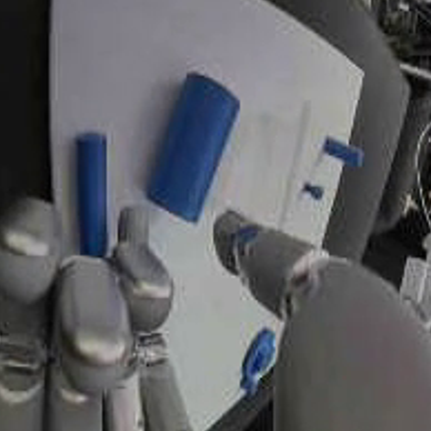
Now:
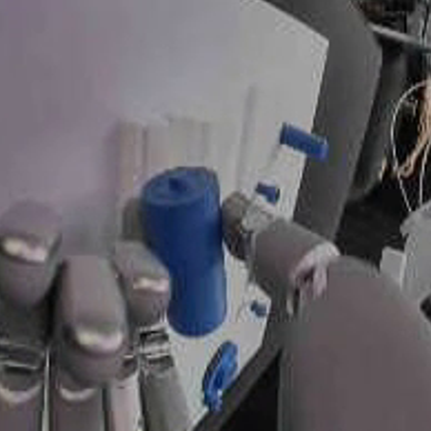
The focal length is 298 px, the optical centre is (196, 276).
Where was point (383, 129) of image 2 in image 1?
[408, 161]
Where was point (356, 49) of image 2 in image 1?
[385, 81]
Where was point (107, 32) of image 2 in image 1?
[214, 43]
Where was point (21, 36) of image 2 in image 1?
[162, 31]
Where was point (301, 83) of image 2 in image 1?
[339, 106]
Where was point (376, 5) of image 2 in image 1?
[405, 44]
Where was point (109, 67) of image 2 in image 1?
[213, 68]
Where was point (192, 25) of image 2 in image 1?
[266, 48]
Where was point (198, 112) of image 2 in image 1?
[265, 115]
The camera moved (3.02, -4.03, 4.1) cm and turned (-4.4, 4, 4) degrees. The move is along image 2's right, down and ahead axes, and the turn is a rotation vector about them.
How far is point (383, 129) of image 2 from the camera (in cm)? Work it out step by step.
In image 1: (408, 161)
Lens distortion: too large to triangulate
Estimated depth: about 120.6 cm
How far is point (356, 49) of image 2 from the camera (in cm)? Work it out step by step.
In image 1: (385, 81)
Lens distortion: too large to triangulate
Estimated depth: about 37.0 cm
